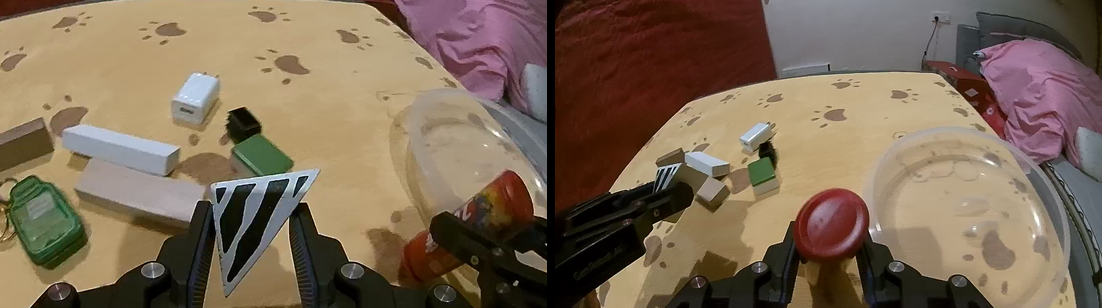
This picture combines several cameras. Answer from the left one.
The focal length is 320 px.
At what distance from the camera does the tube at <479, 216> appear?
5.0 inches.
Can you tell whether the small black cap at <243, 122> is broader than 0.5 inches? (Y/N)
Y.
The length of the white charger at <194, 97> is what?
2.0 inches.
